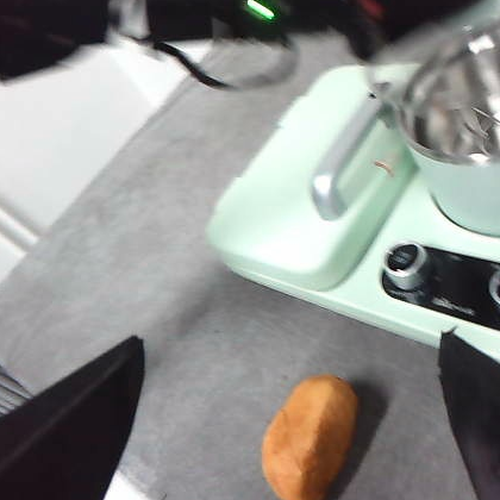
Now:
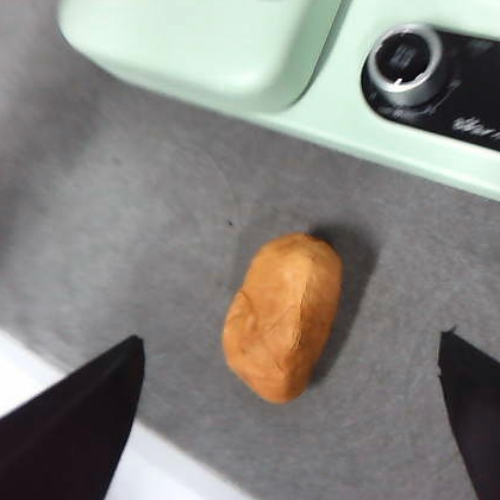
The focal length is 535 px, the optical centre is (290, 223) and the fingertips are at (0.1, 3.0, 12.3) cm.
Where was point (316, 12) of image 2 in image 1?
[356, 231]
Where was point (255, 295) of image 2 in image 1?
[290, 412]
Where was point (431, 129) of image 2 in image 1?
[420, 304]
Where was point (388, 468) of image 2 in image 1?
out of view
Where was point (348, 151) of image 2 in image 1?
[369, 320]
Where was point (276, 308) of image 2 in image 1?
[303, 421]
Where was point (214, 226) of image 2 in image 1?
[274, 379]
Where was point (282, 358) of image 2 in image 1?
[301, 459]
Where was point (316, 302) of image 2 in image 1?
[333, 420]
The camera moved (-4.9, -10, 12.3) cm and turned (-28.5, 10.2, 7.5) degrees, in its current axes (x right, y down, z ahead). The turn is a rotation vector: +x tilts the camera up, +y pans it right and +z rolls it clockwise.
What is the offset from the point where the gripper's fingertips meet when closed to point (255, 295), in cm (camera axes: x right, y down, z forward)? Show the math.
Match in image 1: (290, 412)
Lens distortion: small
Corrected for the turn = (290, 412) rotated by (28.5, -10.2, -7.5) degrees = (201, 143)
Disparity in y = 143 − 295 = -152 px
Pixels from centre = 143 − 223 = -80 px
Depth = (focal length × move down − pixels from centre × move ahead) ÷ disparity = (535 × (-10) − (-80) × 12.3) ÷ (-152) = (-5350 − (-984)) ÷ (-152) = -4366 ÷ (-152) = 28.7 cm
Right of the camera = (x − centre x) × depth ÷ focal length = (255 − 290) × 28.7 ÷ 535 = -1.9 cm
Down from the camera = (y − centre y) × depth ÷ focal length = (295 − 223) × 28.7 ÷ 535 = 3.9 cm
From the fingertips = (right, down, depth) − fingertips = (-1.9, 3.9, 28.7) − (0.1, 3.0, 12.3) = (-2.0, 0.9, 16.4) cm
Would closing now pinch that exact spot? no
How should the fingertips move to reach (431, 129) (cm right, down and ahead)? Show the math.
Match in image 1: (420, 304)
Lens distortion: small
Corrected for the turn = (420, 304) rotated by (28.5, -10.2, -7.5) degrees = (317, 19)
Disparity in x = 317 − 431 = -114 px
Pixels from centre = 317 − 290 = 27 px
Depth = (focal length × move right − pixels from centre × move ahead) ÷ disparity = (535 × (-4.9) − 27 × 12.3) ÷ (-114) = (-2621.5 − 332.1) ÷ (-114) = -2953.6 ÷ (-114) = 25.9 cm
Right of the camera = (x − centre x) × depth ÷ focal length = (431 − 290) × 25.9 ÷ 535 = 6.8 cm
Down from the camera = (y − centre y) × depth ÷ focal length = (129 − 223) × 25.9 ÷ 535 = -4.6 cm
From the fingertips = (right, down, depth) − fingertips = (6.8, -4.6, 25.9) − (0.1, 3.0, 12.3) = (6.7, -7.6, 13.6) cm
Would closing now pinch that exact spot? no
